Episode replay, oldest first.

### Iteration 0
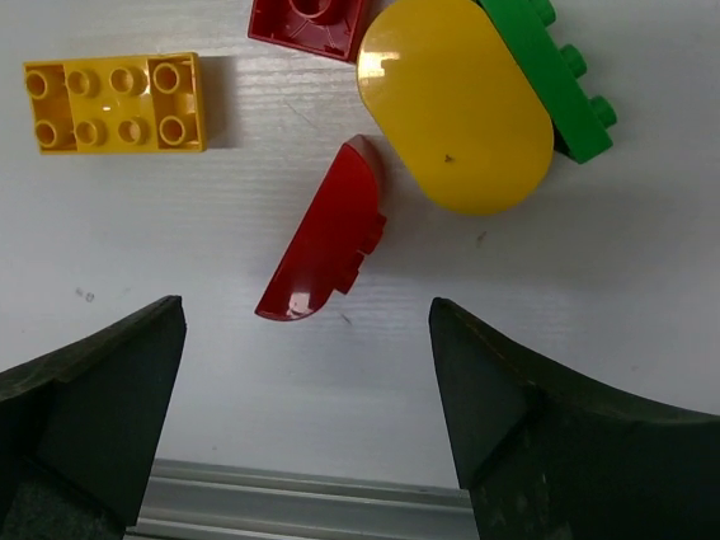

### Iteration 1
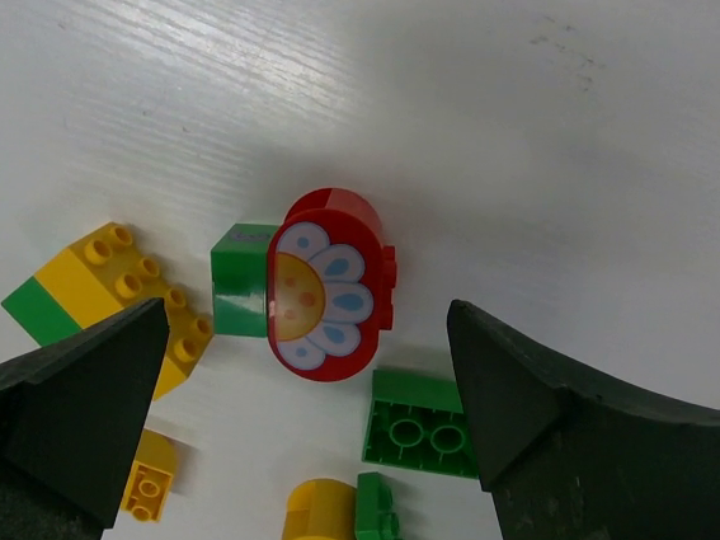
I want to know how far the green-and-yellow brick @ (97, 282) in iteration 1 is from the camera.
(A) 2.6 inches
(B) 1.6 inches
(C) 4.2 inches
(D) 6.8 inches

D

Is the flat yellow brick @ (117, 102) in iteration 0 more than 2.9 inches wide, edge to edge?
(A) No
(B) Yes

A

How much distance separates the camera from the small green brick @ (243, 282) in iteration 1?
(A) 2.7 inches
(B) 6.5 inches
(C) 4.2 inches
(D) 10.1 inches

B

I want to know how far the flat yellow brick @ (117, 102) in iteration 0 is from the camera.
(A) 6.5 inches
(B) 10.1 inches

A

